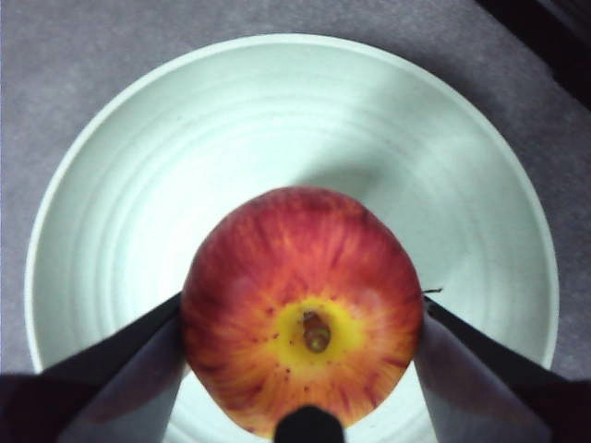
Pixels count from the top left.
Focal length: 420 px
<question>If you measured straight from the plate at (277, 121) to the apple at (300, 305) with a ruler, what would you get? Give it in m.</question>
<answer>0.097 m</answer>
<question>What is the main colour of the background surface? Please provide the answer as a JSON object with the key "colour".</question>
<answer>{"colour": "grey"}</answer>
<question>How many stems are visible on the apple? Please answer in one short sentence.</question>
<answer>There is one stem visible on the apple.</answer>
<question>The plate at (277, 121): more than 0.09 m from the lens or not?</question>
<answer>yes</answer>
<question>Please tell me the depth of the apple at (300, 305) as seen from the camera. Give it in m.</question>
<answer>0.101 m</answer>
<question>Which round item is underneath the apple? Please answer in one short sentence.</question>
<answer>A pale green plate is underneath the apple.</answer>
